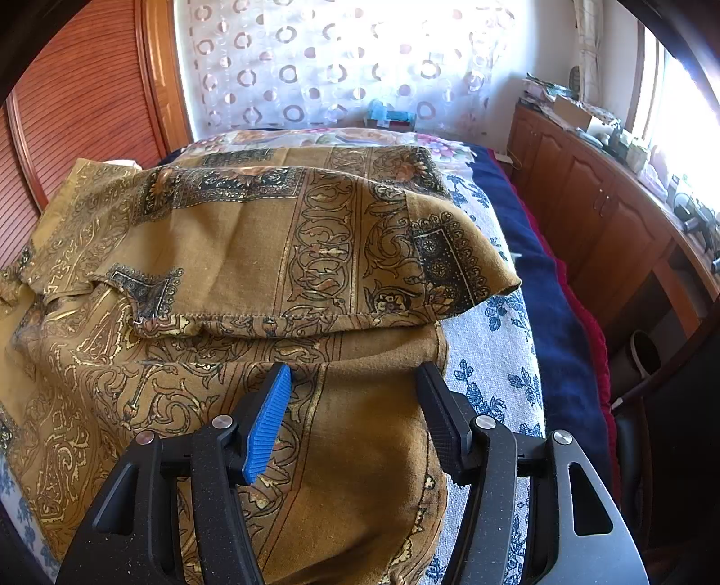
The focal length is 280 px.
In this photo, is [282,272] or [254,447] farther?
[282,272]

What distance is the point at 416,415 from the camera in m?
0.102

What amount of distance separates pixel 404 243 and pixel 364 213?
0.033 m

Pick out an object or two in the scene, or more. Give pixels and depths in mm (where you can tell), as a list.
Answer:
- navy blanket (549, 288): 516 mm
- wooden cabinet (603, 212)

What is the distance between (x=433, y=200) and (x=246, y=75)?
6.959ft

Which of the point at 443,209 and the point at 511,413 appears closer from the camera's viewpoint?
the point at 511,413

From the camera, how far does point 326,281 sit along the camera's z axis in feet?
0.464

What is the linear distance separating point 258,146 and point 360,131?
46.3 cm

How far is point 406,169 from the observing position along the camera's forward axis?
21.5cm

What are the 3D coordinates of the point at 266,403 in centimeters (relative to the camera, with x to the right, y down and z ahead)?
(-2.9, 3.5, 8.4)

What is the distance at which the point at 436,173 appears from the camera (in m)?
0.212

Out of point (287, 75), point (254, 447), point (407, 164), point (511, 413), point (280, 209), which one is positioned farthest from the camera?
point (287, 75)

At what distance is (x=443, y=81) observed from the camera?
1.339 m

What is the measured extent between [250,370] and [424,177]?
19.1 centimetres

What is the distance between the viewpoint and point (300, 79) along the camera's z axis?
1.437 meters

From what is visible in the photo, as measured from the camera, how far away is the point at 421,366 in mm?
107

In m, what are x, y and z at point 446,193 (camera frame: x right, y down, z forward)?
(0.073, -0.081, 0.198)

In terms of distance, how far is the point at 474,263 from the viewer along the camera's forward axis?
129 mm
